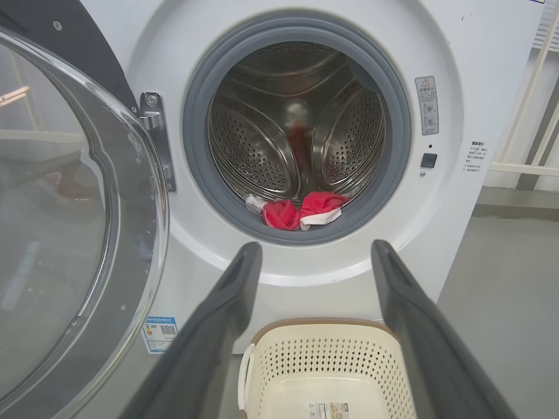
<question>Compared with 200 mm, is the red garment @ (x=280, y=213) narrower?</question>
<answer>Yes</answer>
<question>Looking at the picture, is the basket @ (x=322, y=371) down or up from the red garment @ (x=280, y=213)? Just say which.</question>
<answer>Down</answer>
